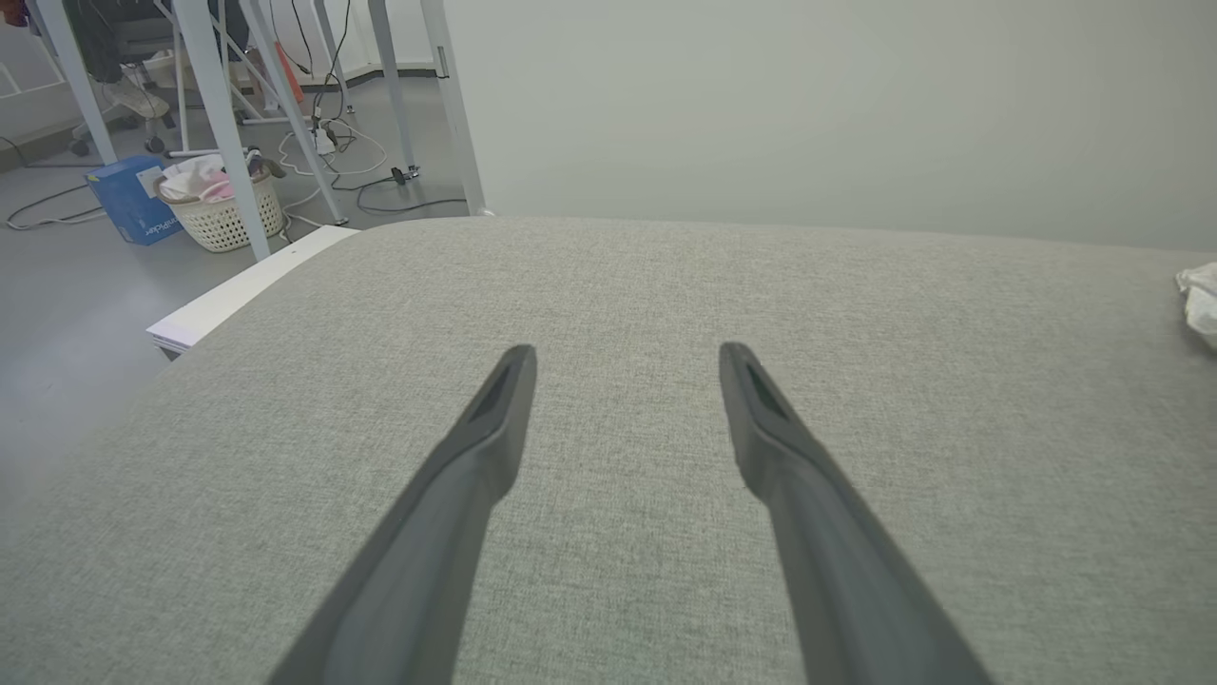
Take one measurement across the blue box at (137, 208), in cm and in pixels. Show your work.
Real size: about 21.3 cm
Endpoints: (119, 161), (151, 243)
Apparent size = sqrt((151 - 119)^2 + (243 - 161)^2) = 88 px
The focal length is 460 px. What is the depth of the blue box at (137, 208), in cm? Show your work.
Distance from the camera = focal length * real size / apparent size = 460 * 21.3 / 88 = 111.3 cm
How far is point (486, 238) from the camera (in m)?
0.37
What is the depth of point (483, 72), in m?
0.56
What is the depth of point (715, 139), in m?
0.55
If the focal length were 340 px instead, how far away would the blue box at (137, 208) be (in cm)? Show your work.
Distance from the camera = focal length * real size / apparent size = 340 * 21.3 / 88 = 82.3 cm
